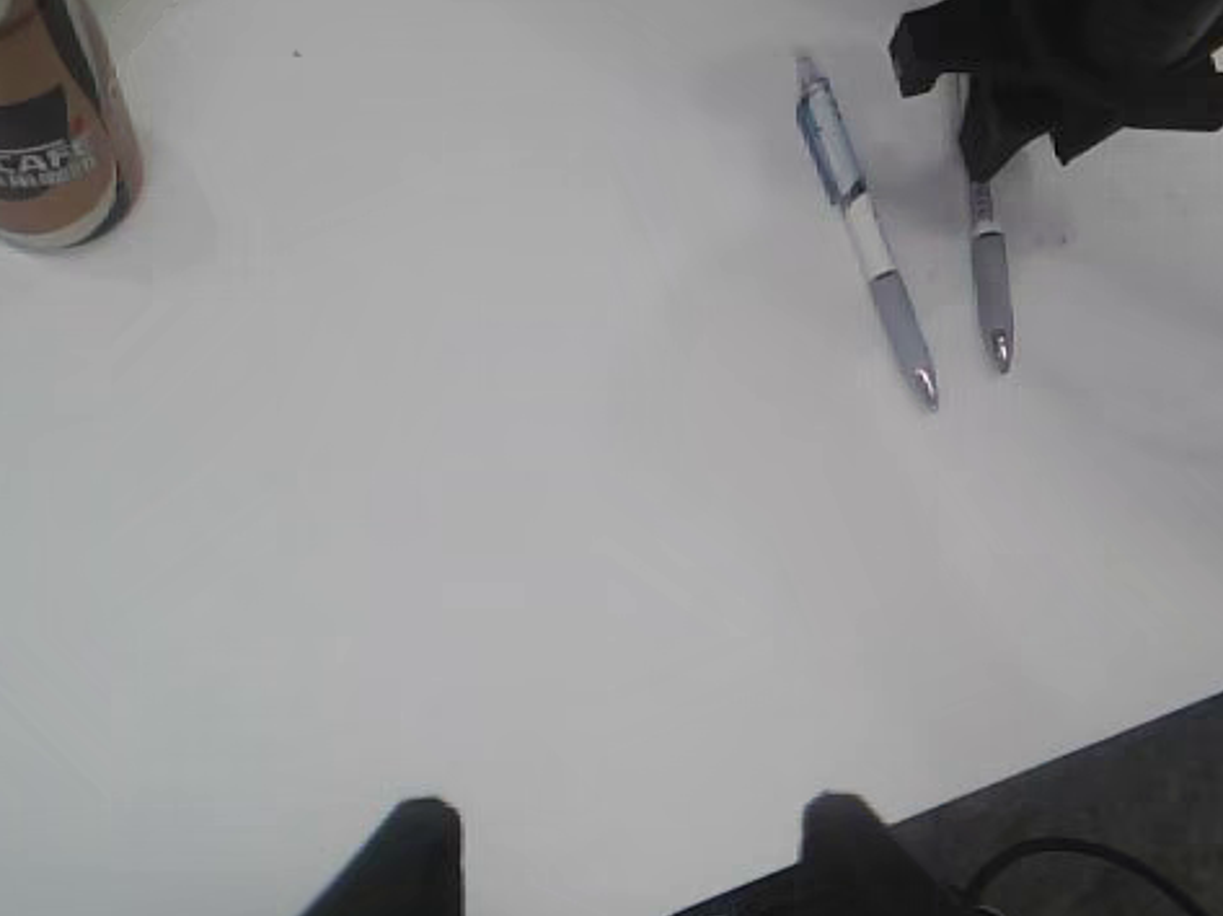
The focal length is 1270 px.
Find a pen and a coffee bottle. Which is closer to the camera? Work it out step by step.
Pen: pixel (818, 104), depth: about 48.6 cm
Coffee bottle: pixel (6, 76), depth: about 33.9 cm
Depths: 33.9 < 48.6
Closer to the camera: coffee bottle
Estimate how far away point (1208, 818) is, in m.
1.35
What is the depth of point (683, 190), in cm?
47.6
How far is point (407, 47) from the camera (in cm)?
46.7
